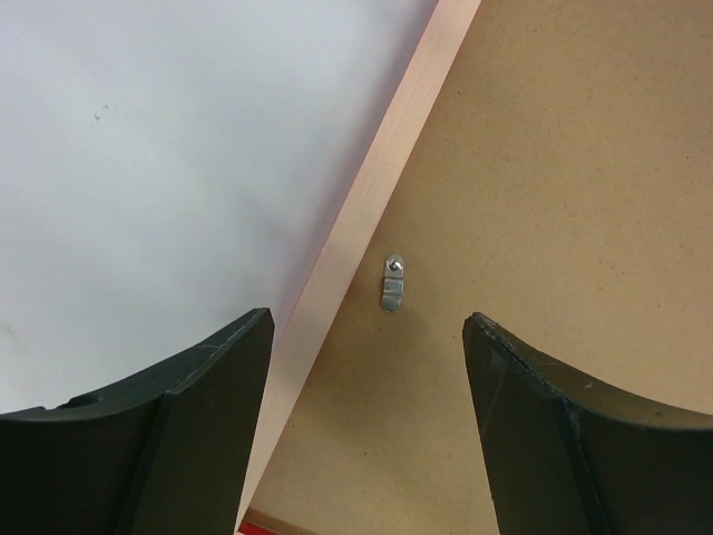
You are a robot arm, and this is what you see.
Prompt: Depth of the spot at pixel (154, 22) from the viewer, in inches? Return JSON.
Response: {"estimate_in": 6.7}

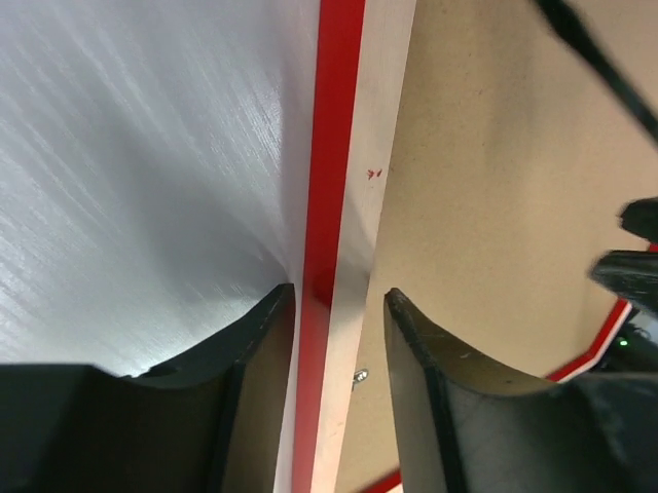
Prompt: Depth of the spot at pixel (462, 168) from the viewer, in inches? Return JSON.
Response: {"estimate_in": 6.1}

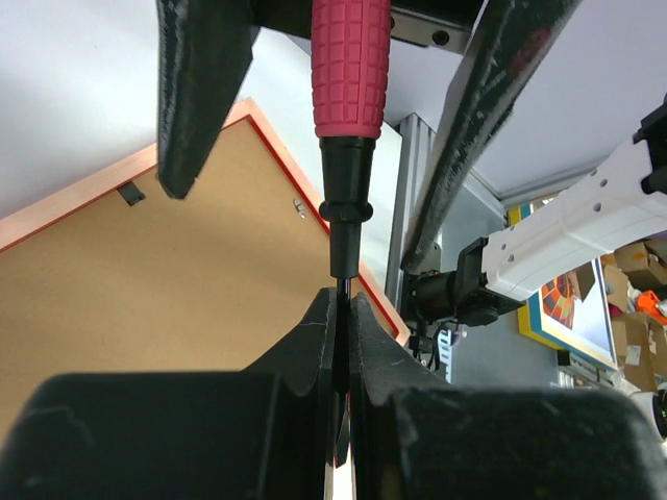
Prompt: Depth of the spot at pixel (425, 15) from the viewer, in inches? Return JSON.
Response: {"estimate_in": 5.4}

